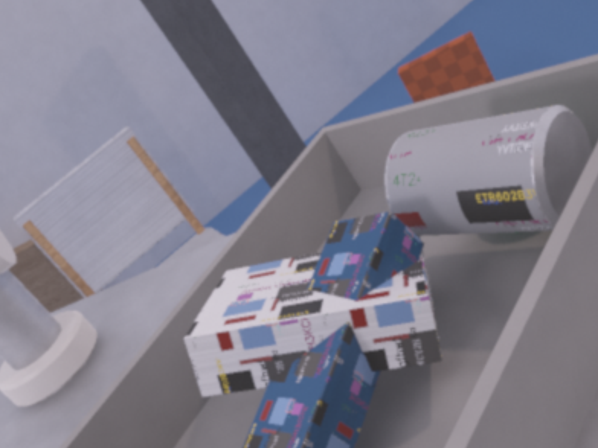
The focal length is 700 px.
the camera and the box at [296, 319] less than 30 centimeters apart? Yes or no?
Answer:
No.
the camera and point [376, 410] less than 20 centimeters apart? Yes or no?
Answer:
No.
the camera and the can at [487, 172] less than 18 centimeters apart? Yes or no?
Answer:
No.
the camera and point [86, 223] less than 80 centimeters apart? Yes or no?
Answer:
No.
the camera and point [536, 144] less than 55 centimeters apart? Yes or no?
Answer:
Yes.
the camera and point [116, 185] less than 300 centimeters apart? Yes or no?
Answer:
Yes.
